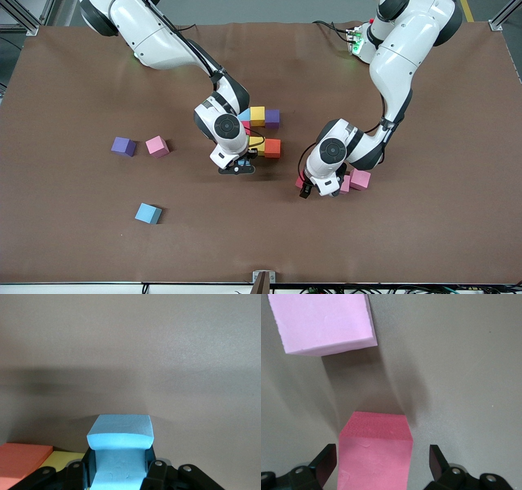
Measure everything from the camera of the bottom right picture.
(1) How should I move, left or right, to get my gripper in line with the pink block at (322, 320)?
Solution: left
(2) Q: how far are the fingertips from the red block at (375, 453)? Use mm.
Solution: approximately 39mm
